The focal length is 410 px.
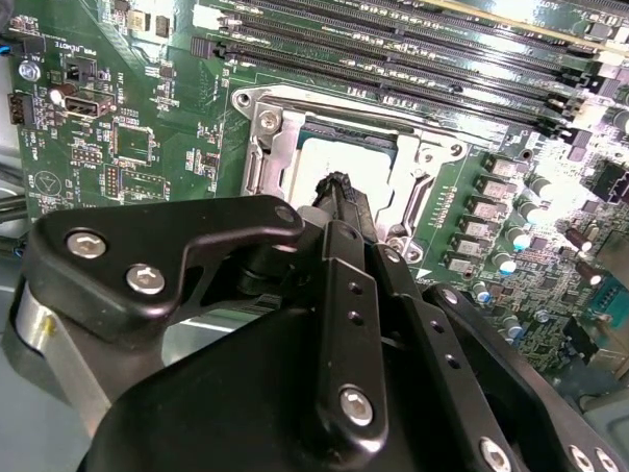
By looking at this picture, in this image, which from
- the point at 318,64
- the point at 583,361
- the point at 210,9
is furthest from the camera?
the point at 583,361

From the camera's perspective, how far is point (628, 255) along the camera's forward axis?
7.53 inches

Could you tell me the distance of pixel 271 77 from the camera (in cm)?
16.8

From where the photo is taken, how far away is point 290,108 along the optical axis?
17.0 cm

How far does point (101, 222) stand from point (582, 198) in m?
0.204

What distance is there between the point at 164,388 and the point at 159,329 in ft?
0.045

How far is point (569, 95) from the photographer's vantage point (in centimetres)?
16.4

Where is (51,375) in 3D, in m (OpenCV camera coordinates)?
(-0.050, 0.027, 0.078)

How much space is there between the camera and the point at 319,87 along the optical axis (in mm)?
169

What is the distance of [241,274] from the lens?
11.0 cm

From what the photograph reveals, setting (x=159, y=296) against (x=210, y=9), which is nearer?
(x=159, y=296)

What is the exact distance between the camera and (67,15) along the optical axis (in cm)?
15.8

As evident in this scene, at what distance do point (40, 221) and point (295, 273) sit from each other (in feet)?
0.200

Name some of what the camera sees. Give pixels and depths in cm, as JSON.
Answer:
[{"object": "socket", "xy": [267, 157], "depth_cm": 18.0}, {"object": "cpu", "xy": [340, 155], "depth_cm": 17.6}]

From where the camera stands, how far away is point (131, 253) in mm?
77

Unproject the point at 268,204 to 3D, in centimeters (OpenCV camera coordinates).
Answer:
(-1.3, -0.9, 11.4)

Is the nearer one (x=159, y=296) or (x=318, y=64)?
(x=159, y=296)

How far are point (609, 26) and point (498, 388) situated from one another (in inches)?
5.84
